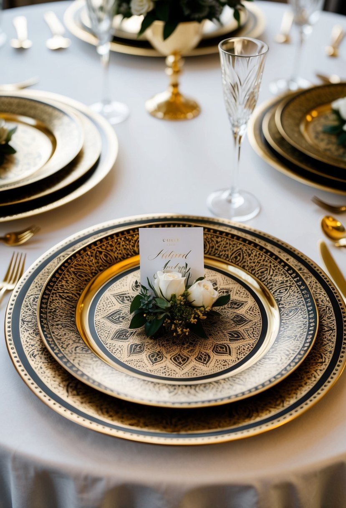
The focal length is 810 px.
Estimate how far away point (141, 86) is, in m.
1.275
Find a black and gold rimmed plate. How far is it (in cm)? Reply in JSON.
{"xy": [167, 360], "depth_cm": 77.2}
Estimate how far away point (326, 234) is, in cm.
94.8
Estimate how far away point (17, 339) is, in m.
0.769
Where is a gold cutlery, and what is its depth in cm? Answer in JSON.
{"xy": [56, 32], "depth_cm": 142.3}
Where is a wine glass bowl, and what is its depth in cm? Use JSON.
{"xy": [239, 115], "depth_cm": 93.6}
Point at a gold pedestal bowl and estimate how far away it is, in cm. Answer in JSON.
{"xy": [173, 69], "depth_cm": 119.6}
